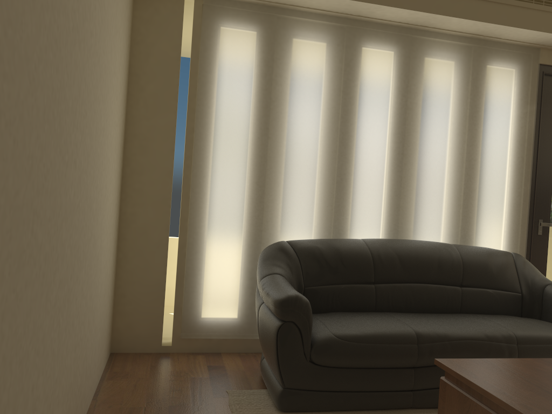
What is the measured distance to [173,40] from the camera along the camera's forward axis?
135 inches

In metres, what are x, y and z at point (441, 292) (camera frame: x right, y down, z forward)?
(1.18, 0.61, 3.40)

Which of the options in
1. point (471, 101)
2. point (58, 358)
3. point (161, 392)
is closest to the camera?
point (58, 358)

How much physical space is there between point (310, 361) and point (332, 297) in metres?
0.68

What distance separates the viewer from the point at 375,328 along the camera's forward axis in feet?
8.99

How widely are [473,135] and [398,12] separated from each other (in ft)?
3.88

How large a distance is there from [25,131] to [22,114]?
47mm

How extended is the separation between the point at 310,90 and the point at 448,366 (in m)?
2.27

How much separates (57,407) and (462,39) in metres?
3.79

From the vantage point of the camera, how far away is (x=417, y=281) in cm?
338

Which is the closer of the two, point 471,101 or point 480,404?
point 480,404

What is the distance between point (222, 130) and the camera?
349cm

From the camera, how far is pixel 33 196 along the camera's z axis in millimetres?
1247

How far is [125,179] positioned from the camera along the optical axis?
337 centimetres

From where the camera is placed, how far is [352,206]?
3715 mm

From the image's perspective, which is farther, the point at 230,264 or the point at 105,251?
the point at 230,264

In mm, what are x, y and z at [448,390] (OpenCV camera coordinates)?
(745, 794, 2069)

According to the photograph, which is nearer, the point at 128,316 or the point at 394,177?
the point at 128,316

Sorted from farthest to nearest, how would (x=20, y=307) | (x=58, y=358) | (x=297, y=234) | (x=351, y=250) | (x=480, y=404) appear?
(x=297, y=234)
(x=351, y=250)
(x=480, y=404)
(x=58, y=358)
(x=20, y=307)

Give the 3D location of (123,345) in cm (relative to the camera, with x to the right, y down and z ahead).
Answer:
(-108, 98, 339)

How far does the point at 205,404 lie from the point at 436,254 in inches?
75.4

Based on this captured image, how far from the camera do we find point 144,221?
340cm

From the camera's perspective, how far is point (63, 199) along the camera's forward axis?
1596 millimetres
